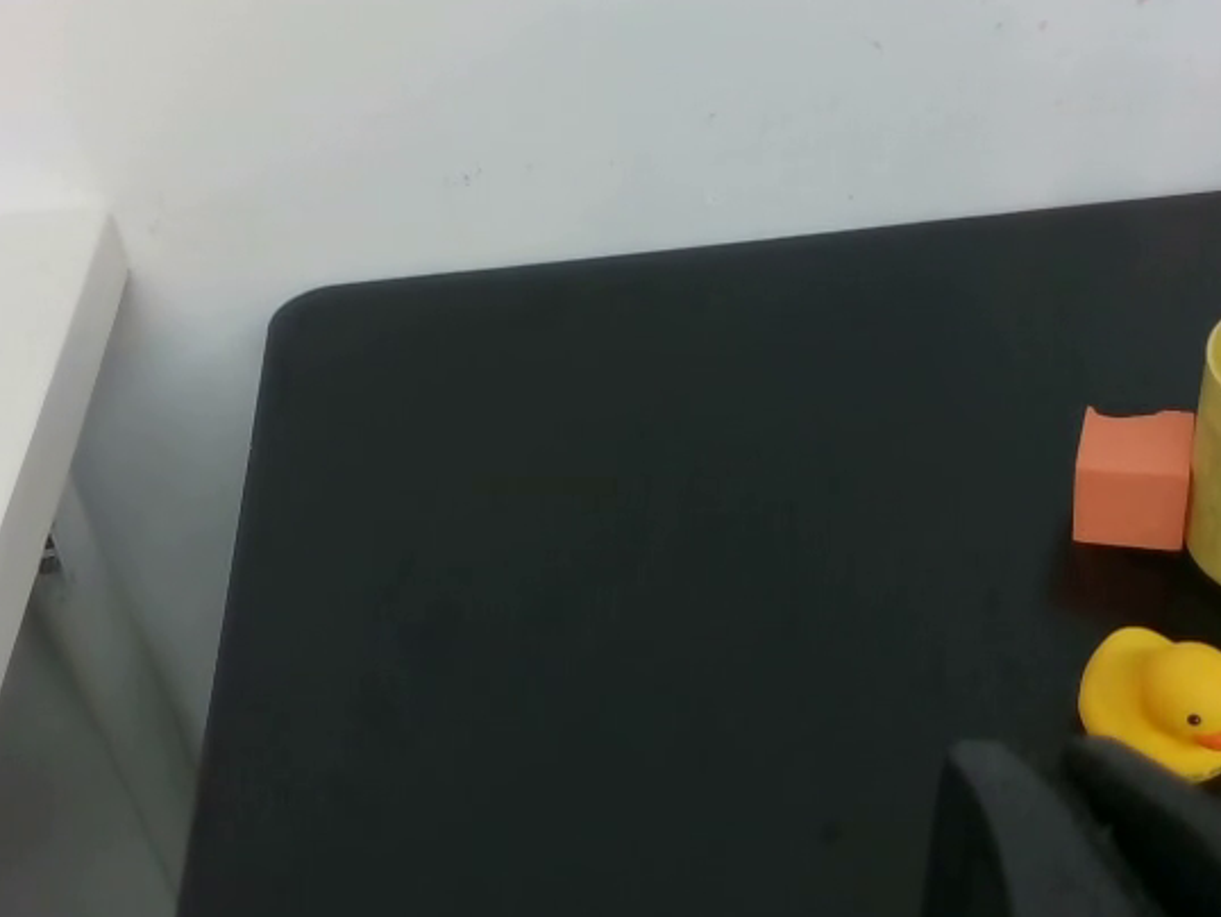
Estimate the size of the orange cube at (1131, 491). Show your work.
Real size ~ 5.0 cm
Opposite edges: (1128, 545), (1136, 418)
Apparent size = sqrt((1136 - 1128)**2 + (545 - 418)**2) = 127 px
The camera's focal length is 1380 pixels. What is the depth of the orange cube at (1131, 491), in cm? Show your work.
Depth = focal length * real size / apparent size = 1380 * 5.0 / 127 = 54.3 cm
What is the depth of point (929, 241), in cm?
73.4
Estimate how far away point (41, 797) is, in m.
1.104
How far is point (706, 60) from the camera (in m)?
0.694
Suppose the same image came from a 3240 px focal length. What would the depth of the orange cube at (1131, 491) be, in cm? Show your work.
Depth = focal length * real size / apparent size = 3240 * 5.0 / 127 = 127.6 cm
